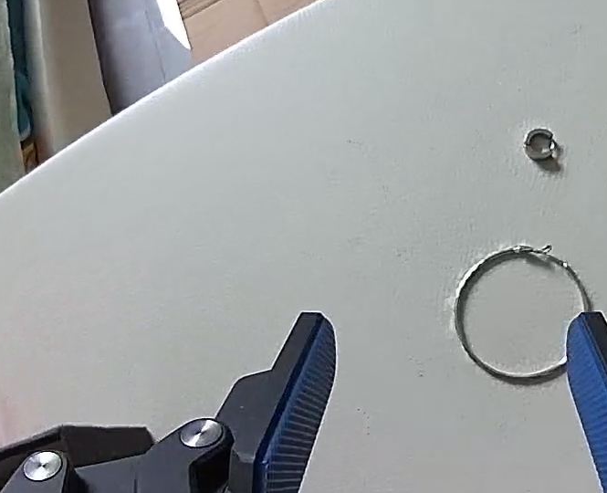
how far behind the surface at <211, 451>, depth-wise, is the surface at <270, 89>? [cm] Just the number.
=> 17
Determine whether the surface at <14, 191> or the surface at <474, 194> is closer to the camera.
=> surface at <474, 194>
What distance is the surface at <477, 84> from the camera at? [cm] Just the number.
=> 22
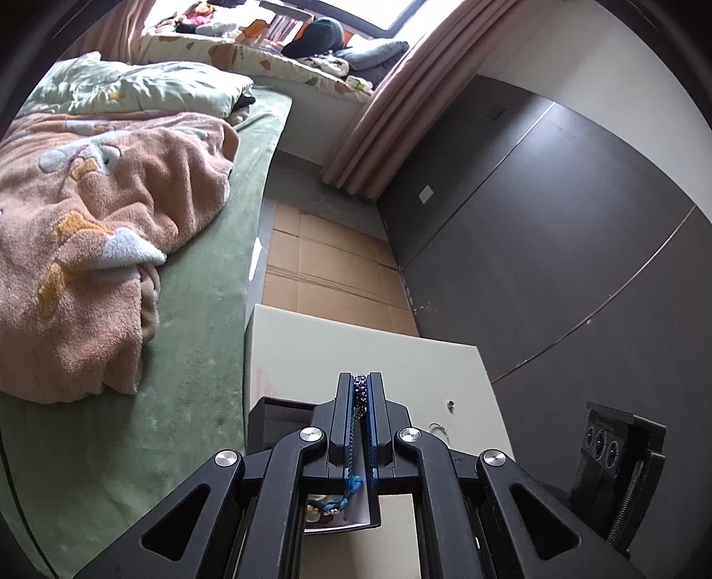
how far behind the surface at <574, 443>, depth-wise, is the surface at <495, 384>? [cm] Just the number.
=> 30
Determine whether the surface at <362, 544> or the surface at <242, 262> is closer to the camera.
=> surface at <362, 544>
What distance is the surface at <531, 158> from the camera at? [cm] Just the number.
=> 80
